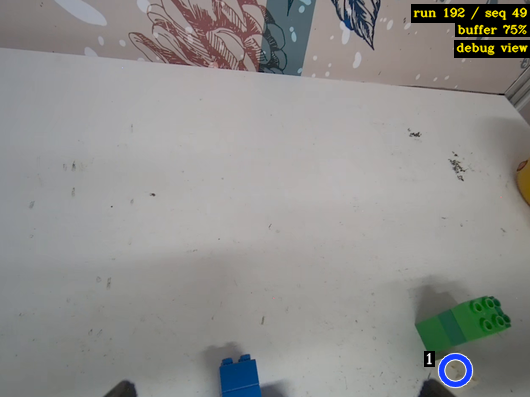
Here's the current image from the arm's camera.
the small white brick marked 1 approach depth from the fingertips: 14.1 centimetres.
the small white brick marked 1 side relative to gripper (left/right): Right.
